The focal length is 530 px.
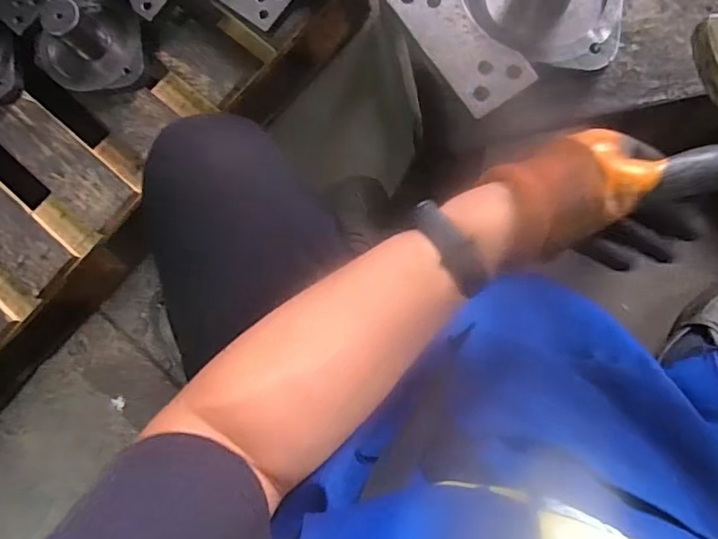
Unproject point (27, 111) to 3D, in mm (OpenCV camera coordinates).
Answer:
(-454, -218, 730)

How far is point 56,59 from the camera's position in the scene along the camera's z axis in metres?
0.72

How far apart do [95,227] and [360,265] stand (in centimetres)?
53.7

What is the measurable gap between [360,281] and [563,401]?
19.2 cm

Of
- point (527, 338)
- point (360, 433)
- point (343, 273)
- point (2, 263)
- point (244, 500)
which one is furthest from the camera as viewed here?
point (2, 263)

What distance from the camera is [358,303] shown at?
0.915 feet

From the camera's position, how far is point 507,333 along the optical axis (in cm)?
43.6

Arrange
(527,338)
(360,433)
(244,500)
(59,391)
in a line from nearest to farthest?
(244,500) < (360,433) < (527,338) < (59,391)

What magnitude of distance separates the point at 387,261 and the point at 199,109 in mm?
542

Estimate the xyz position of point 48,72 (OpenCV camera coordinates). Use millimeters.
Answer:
(-422, -270, 721)

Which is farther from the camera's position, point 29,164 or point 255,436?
point 29,164

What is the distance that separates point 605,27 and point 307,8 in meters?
0.40

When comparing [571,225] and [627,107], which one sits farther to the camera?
[627,107]

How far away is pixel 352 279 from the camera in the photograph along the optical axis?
0.29 m

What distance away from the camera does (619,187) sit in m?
0.28

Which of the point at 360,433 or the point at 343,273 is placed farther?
the point at 360,433

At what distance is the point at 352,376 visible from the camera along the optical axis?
0.922ft

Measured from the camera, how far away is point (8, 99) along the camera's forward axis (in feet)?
2.37

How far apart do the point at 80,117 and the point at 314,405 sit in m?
0.64

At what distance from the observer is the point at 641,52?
469 mm

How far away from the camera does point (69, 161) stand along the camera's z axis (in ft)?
2.32

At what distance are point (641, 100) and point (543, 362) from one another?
0.861 ft

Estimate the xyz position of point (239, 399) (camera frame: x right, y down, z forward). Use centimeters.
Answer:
(-6.0, 6.5, 27.1)
